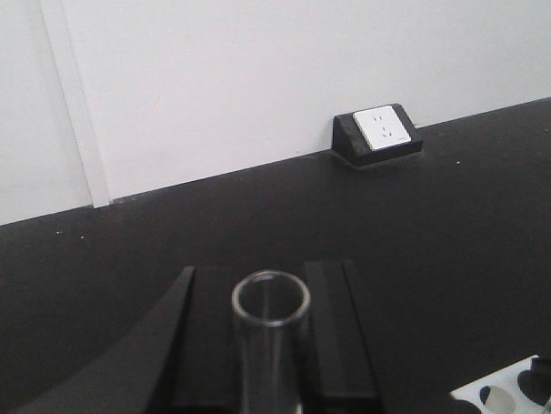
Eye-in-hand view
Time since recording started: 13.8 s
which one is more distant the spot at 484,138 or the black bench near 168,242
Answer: It would be the spot at 484,138.
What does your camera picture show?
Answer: It shows a dark tabletop against a white wall or panel, with a power outlet at the back and a blurry round-tipped rod in the foreground.
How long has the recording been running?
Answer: The recording has been running for 13.8 seconds.
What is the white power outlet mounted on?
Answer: A dark block with a sloped face
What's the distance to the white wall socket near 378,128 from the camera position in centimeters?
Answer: 83.0 cm, roughly.
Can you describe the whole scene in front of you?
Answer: I'm looking across a wide dark surface with a plain white wall or panel behind it. A dark block with a white power outlet on its sloped face sits toward the back, and a white object with black spots is partly visible at the lower right. A blurry, pale rod with a rounded tip, flanked by dark shapes, is close to the camera at the bottom.
